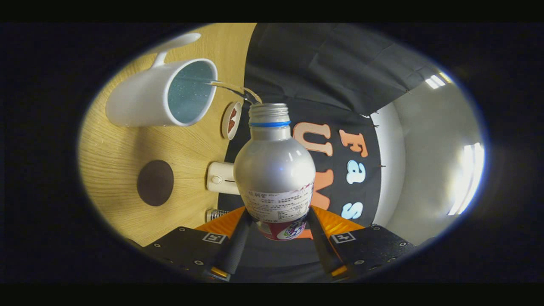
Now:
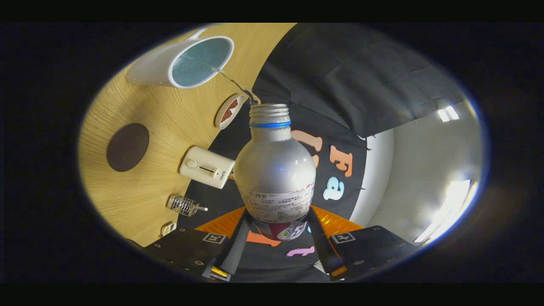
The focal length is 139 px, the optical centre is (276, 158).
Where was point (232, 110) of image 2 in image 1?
[234, 119]
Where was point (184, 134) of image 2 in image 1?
[199, 155]
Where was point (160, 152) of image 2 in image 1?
[183, 177]
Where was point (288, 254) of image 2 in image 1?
hidden
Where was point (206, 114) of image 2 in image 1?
[212, 130]
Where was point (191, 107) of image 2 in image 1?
[198, 129]
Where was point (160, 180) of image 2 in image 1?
[190, 201]
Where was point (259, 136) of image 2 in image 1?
moved
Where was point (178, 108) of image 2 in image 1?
[186, 134]
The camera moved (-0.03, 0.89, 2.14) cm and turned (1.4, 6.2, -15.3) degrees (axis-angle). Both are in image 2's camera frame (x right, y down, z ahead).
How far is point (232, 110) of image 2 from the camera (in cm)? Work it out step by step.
Same point in image 1: (234, 119)
Lens distortion: too large to triangulate
Depth by eye: about 63.1 cm
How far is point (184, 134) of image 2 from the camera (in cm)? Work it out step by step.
Same point in image 1: (199, 155)
Lens distortion: too large to triangulate
Depth by eye: about 32.0 cm
